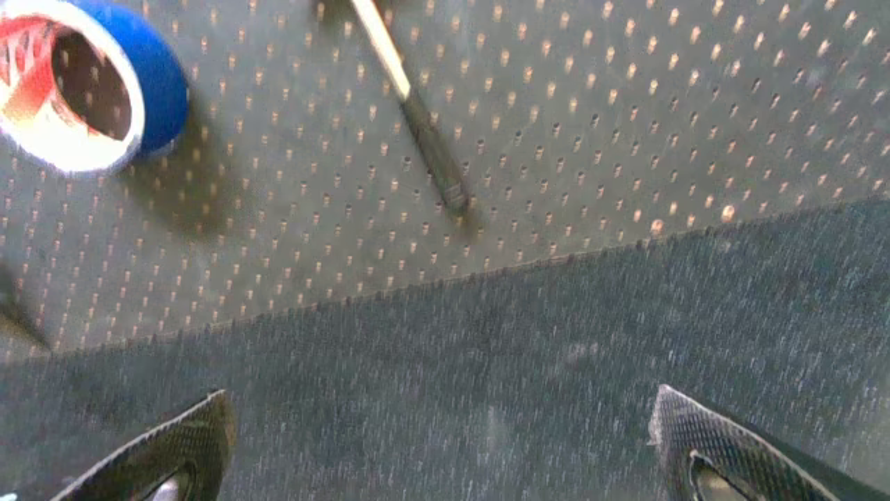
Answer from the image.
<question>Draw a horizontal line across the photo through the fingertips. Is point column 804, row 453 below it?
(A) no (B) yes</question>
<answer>B</answer>
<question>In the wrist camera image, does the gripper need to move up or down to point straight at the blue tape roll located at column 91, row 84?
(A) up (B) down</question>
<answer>A</answer>
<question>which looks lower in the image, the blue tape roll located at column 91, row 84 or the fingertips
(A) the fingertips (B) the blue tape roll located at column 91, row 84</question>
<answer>A</answer>
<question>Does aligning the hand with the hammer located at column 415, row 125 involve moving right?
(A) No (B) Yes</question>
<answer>A</answer>
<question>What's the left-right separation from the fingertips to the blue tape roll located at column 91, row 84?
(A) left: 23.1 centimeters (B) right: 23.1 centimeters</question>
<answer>A</answer>
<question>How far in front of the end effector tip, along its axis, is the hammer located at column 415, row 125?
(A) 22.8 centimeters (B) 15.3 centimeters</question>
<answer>A</answer>
